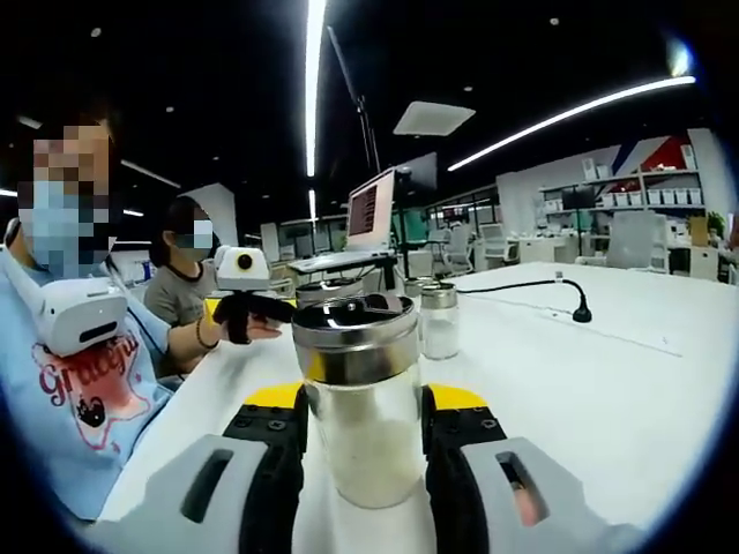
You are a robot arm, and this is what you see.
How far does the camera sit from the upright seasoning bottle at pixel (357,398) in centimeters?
8.5 centimetres, roughly.
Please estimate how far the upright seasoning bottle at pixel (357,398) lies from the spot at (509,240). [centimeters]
382.2 centimetres
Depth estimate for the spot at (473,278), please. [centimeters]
Its depth is about 76.8 centimetres.
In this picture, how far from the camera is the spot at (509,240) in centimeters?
Approximately 319.8 centimetres.
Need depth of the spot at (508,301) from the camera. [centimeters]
46.3 centimetres, roughly.
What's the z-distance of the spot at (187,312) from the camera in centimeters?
It's roughly 66.8 centimetres from the lens.
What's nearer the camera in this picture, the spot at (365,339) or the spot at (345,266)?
The spot at (365,339), by the look of it.
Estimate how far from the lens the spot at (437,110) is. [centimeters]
248.6 centimetres or so.
